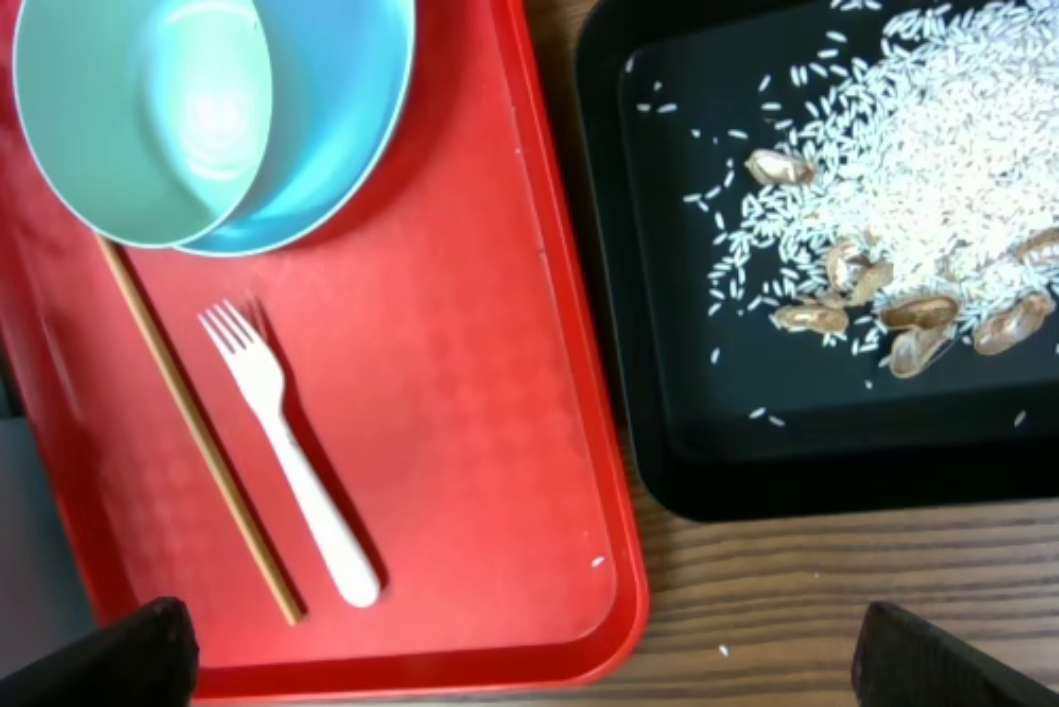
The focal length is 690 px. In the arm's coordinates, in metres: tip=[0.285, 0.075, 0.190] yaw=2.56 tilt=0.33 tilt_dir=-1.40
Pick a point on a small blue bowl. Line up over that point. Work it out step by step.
Small blue bowl: pixel (340, 41)
Going straight down, the gripper lands at: (631, 393)
Gap right in the image ~ -0.125 m
Gap up in the image ~ 0.136 m
Image right, in the arm's axes = (cos(yaw), sin(yaw)) = (cos(2.56), sin(2.56)) = (-0.836, 0.549)
Image up, in the arm's axes = (-sin(yaw), cos(yaw)) = (-0.549, -0.836)
Move = gap right * image right + gap up * image up = -0.125 * (-0.836, 0.549) + 0.136 * (-0.549, -0.836) = (0.030, -0.182) m
Target = tip + move = (0.285, 0.075) + (0.030, -0.182) = (0.315, -0.107) m
Distance to move = sqrt(0.030**2 + (-0.182)**2) = 0.184 m
Lined up already (within 0.02 m)? 0.184 >= 0.02, so no
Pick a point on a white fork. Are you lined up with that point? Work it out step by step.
White fork: pixel (249, 359)
Going straight down, the gripper lands at: (631, 393)
Gap right in the image ~ -0.182 m
Gap up in the image ~ 0.000 m
Image right, in the arm's axes = (cos(yaw), sin(yaw)) = (cos(2.56), sin(2.56)) = (-0.836, 0.549)
Image up, in the arm's axes = (-sin(yaw), cos(yaw)) = (-0.549, -0.836)
Move = gap right * image right + gap up * image up = -0.182 * (-0.836, 0.549) + 0.000 * (-0.549, -0.836) = (0.152, -0.100) m
Target = tip + move = (0.285, 0.075) + (0.152, -0.100) = (0.437, -0.025) m
Distance to move = sqrt(0.152**2 + (-0.100)**2) = 0.182 m
Lined up (within 0.02 m)? 0.182 >= 0.02, so no
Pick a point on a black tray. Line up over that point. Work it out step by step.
Black tray: pixel (915, 442)
Going straight down, the gripper lands at: (631, 393)
Gap right in the image ~ 0.106 m
Gap up in the image ~ -0.020 m
Image right, in the arm's axes = (cos(yaw), sin(yaw)) = (cos(2.56), sin(2.56)) = (-0.836, 0.549)
Image up, in the arm's axes = (-sin(yaw), cos(yaw)) = (-0.549, -0.836)
Move = gap right * image right + gap up * image up = 0.106 * (-0.836, 0.549) + (-0.020) * (-0.549, -0.836) = (-0.078, 0.075) m
Target = tip + move = (0.285, 0.075) + (-0.078, 0.075) = (0.207, 0.150) m
Distance to move = sqrt((-0.078)**2 + 0.075**2) = 0.108 m
Lined up already (within 0.02 m)? 0.108 >= 0.02, so no
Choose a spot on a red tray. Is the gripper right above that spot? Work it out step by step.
Red tray: pixel (425, 304)
Going straight down, the gripper lands at: (631, 393)
Gap right in the image ~ -0.093 m
Gap up in the image ~ 0.027 m
Image right, in the arm's axes = (cos(yaw), sin(yaw)) = (cos(2.56), sin(2.56)) = (-0.836, 0.549)
Image up, in the arm's axes = (-sin(yaw), cos(yaw)) = (-0.549, -0.836)
Move = gap right * image right + gap up * image up = -0.093 * (-0.836, 0.549) + 0.027 * (-0.549, -0.836) = (0.063, -0.074) m
Target = tip + move = (0.285, 0.075) + (0.063, -0.074) = (0.348, 0.001) m
Distance to move = sqrt(0.063**2 + (-0.074)**2) = 0.097 m
Lined up (within 0.02 m)? 0.097 >= 0.02, so no
